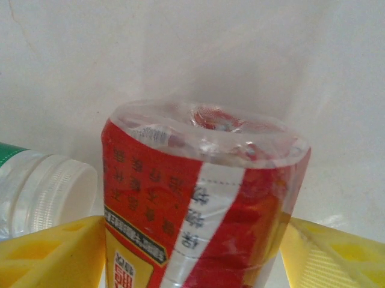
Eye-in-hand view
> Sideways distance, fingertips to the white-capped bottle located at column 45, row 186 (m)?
0.059 left
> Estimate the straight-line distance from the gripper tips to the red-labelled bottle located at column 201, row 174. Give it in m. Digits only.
0.047
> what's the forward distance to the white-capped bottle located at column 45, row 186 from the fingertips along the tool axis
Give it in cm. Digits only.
0.6
